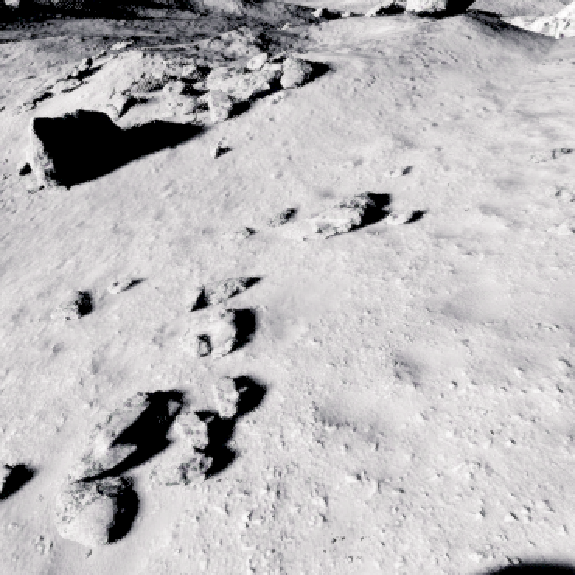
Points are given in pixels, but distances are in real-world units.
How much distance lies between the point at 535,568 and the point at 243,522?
2.61m

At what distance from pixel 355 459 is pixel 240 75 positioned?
59.3 ft

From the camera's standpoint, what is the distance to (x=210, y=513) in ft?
16.9

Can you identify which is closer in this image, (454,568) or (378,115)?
(454,568)

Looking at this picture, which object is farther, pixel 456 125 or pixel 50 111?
pixel 50 111

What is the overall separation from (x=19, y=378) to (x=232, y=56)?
912 inches

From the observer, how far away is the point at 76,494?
5746 millimetres

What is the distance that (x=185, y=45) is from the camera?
104ft

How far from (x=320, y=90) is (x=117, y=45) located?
1544 centimetres

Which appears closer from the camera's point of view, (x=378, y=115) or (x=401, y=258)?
(x=401, y=258)

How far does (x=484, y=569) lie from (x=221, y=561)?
2.30 meters

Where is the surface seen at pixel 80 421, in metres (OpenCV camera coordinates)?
(-2.84, 1.84, 7.08)

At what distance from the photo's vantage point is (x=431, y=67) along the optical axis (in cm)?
1810

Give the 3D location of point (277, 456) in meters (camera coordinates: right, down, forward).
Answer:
(-0.10, 1.83, 5.48)

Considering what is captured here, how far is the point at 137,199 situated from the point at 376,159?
23.2ft

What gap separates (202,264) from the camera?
1022 cm

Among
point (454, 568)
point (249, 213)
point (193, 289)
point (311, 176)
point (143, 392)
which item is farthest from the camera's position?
point (311, 176)

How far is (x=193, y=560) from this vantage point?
4.77 metres

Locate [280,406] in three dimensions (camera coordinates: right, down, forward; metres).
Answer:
(-0.07, 1.44, 6.11)

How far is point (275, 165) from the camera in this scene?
1416 cm

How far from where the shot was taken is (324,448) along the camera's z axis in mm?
5358

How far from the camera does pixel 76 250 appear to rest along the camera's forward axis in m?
12.8

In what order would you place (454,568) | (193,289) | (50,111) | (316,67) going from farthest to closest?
(50,111)
(316,67)
(193,289)
(454,568)
